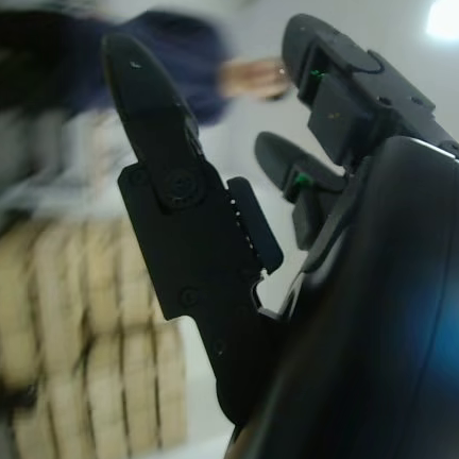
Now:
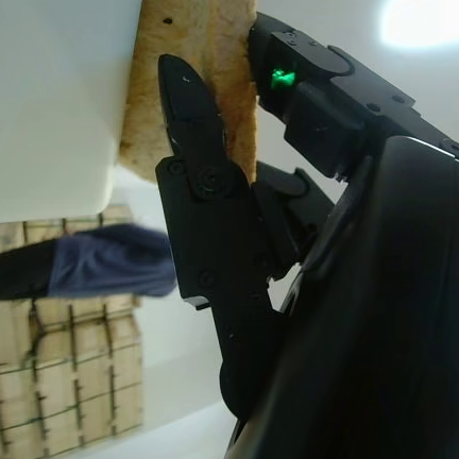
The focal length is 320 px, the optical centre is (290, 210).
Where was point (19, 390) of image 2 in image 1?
[70, 400]
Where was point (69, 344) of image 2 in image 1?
[117, 355]
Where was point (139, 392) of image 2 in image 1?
[183, 405]
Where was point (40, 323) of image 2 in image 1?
[91, 333]
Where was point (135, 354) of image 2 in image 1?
[179, 367]
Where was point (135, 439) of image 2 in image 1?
[180, 454]
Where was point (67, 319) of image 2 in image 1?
[116, 330]
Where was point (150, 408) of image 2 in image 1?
[194, 423]
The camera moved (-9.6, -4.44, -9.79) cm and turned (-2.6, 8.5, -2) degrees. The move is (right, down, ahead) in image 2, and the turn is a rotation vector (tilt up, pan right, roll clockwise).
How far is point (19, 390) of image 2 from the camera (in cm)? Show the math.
Same point in image 1: (70, 400)
Lens distortion: too large to triangulate
Estimated depth ≈ 255.2 cm
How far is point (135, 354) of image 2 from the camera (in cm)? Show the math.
Same point in image 1: (179, 367)
Lens distortion: small
Corrected for the turn = (179, 367) rotated by (2.6, -8.5, 2) degrees = (120, 354)
Parallax in x = 120 − 135 = -15 px
Pixels from centre = 120 − 290 = -170 px
Depth = (focal length × move right − pixels from centre × move ahead) / parallax = (320 × (-9.6) − (-170) × (-9.79)) / (-15) = (-3072 − 1664.3) / (-15) = -4736.3 / (-15) = 315.8 cm
